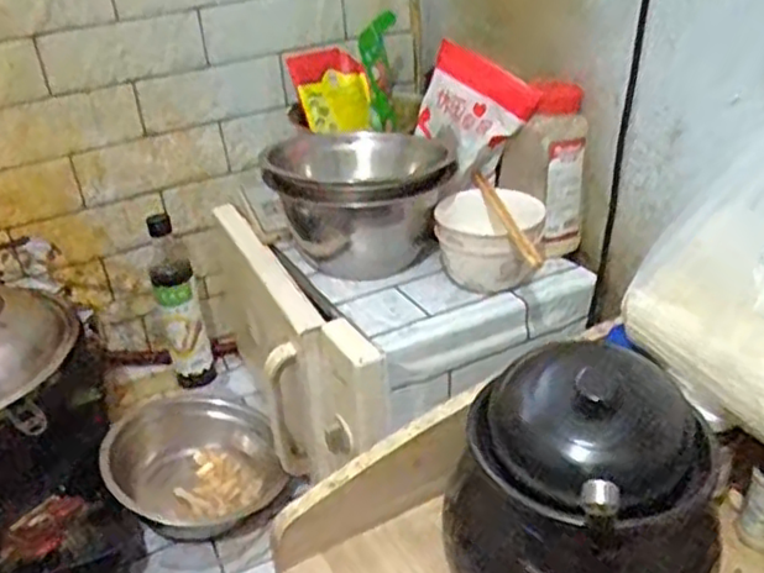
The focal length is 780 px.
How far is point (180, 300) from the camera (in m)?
1.044
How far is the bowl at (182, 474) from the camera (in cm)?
90.1
